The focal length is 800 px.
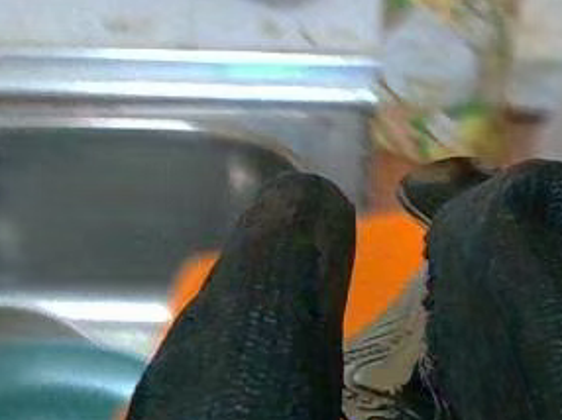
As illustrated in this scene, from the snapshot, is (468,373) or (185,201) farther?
(185,201)

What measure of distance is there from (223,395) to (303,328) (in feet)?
0.034

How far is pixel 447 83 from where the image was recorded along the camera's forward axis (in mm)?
447

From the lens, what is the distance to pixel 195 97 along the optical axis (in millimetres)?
570

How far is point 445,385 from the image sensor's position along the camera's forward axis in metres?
0.084

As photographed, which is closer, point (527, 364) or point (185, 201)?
point (527, 364)

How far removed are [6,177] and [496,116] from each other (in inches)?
13.15

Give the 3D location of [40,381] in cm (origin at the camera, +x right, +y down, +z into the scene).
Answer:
(-13.2, 9.3, 45.4)

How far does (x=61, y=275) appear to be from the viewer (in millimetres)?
581

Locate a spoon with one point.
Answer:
(388,348)

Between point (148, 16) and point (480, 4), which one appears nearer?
point (480, 4)

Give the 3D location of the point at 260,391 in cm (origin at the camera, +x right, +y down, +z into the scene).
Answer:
(-0.2, 1.4, 6.4)

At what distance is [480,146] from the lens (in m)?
0.463

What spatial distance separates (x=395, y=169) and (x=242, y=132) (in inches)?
4.25

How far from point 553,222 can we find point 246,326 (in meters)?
0.034

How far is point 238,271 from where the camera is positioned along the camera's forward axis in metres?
0.078

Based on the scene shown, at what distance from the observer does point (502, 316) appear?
0.233 ft

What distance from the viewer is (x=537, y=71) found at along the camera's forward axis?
1.796 ft
